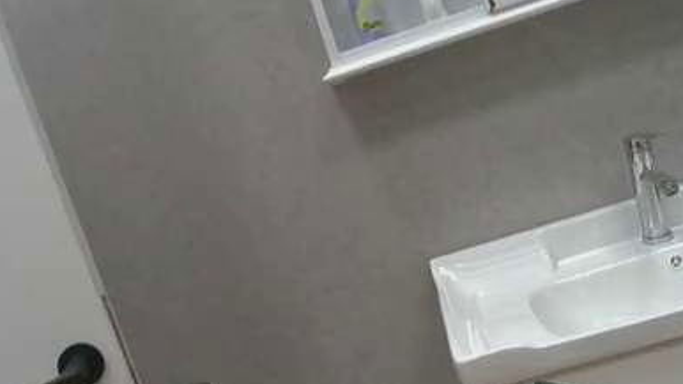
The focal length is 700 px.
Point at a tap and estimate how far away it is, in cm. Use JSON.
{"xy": [655, 183], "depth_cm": 85.9}
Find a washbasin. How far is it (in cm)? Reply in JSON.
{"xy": [549, 298], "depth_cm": 86.1}
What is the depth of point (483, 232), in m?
0.952
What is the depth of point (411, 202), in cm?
94.7
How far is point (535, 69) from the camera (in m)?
0.915
